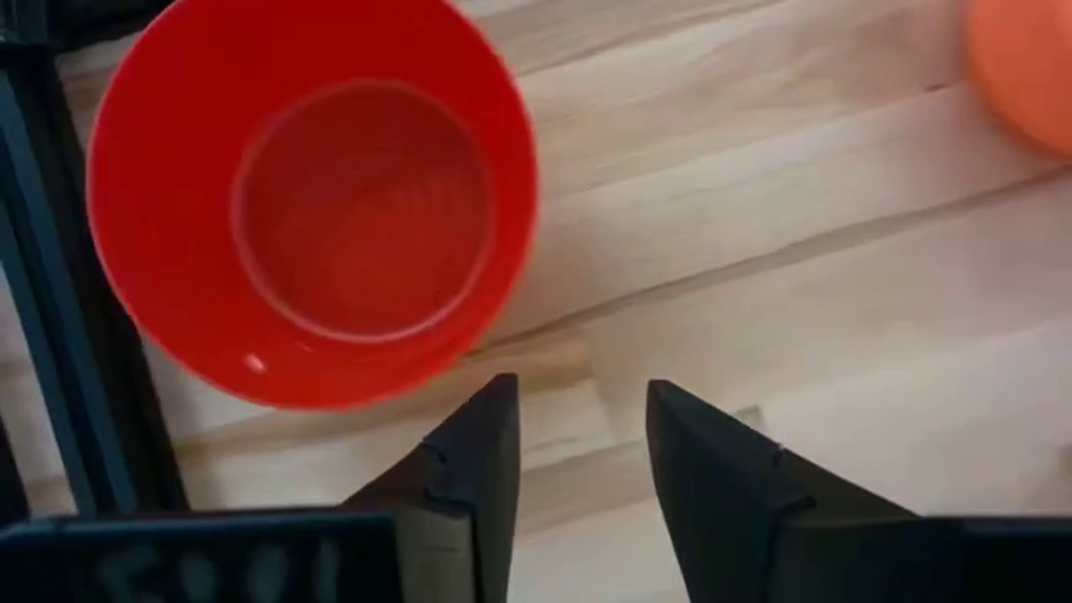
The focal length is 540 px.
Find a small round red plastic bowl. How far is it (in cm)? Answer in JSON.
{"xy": [314, 161], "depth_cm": 18.0}
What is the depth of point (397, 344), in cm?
18.1
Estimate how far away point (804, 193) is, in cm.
17.9
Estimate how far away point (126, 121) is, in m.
0.141
